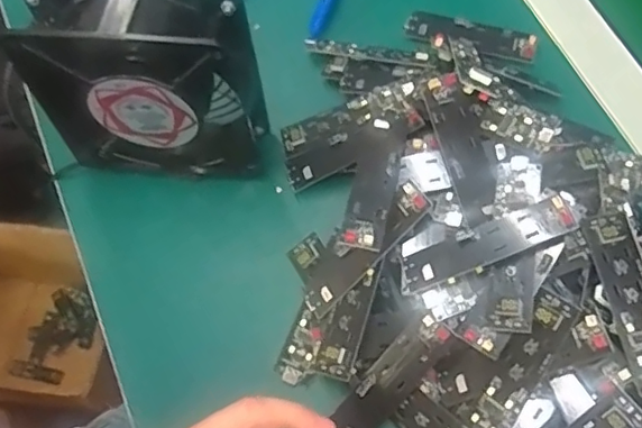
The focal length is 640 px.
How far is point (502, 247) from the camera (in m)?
0.329
